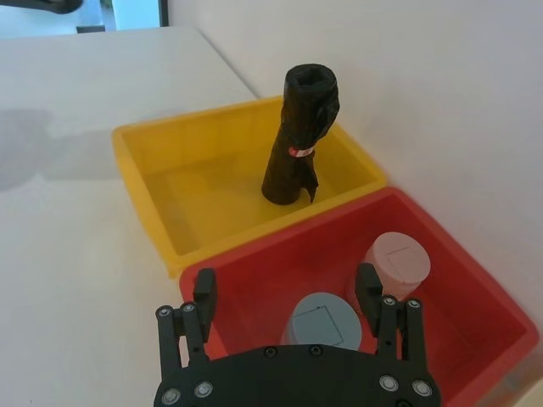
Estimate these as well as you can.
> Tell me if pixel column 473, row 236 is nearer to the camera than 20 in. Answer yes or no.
Yes.
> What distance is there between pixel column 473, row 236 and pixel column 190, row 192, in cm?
29.2 cm.
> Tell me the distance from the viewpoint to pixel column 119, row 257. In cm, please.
32.3 cm.
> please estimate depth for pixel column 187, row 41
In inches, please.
23.6 in.
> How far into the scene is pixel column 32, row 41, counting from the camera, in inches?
20.9 in.
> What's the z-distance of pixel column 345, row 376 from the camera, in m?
0.103 m.
